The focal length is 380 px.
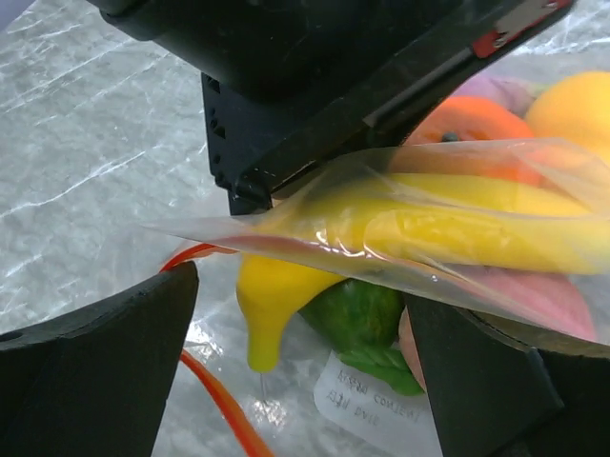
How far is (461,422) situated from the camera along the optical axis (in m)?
0.092

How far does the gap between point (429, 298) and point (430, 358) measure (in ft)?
0.062

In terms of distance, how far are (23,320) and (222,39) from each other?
256 mm

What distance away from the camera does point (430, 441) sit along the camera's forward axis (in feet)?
0.631

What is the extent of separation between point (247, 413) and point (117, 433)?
0.129m

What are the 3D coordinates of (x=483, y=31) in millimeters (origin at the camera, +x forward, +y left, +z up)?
(76, -35, 40)

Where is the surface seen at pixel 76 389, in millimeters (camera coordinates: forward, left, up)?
(75, 48, -33)

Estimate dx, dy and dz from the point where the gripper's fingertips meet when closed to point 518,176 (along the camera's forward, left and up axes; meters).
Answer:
(0.000, -0.088, 0.039)

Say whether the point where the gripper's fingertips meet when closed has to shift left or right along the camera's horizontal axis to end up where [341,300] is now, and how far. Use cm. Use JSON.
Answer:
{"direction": "right", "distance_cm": 1.9}

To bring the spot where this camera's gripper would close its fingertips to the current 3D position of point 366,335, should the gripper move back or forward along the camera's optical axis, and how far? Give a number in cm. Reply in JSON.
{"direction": "forward", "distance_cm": 2.4}

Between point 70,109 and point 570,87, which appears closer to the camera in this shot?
point 570,87

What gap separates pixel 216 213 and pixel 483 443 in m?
0.202

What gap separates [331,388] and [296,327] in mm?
39

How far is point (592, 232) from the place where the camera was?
138 millimetres

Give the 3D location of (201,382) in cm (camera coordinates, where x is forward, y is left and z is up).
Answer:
(21.5, 6.4, -9.0)

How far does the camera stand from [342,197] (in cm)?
13.5

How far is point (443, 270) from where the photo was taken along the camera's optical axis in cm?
13.5

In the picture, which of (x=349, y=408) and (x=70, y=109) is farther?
(x=70, y=109)

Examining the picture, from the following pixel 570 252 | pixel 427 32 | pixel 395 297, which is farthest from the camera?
pixel 395 297

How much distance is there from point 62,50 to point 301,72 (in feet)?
1.063

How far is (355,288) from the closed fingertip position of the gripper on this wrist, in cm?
3.5

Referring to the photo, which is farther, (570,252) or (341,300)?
(341,300)

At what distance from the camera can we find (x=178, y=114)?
27.6cm

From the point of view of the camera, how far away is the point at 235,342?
0.220 meters

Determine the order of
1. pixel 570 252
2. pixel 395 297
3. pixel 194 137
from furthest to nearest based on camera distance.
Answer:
pixel 194 137
pixel 395 297
pixel 570 252

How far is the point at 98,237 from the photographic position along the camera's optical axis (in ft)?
0.829

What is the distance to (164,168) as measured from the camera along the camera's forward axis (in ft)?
0.862
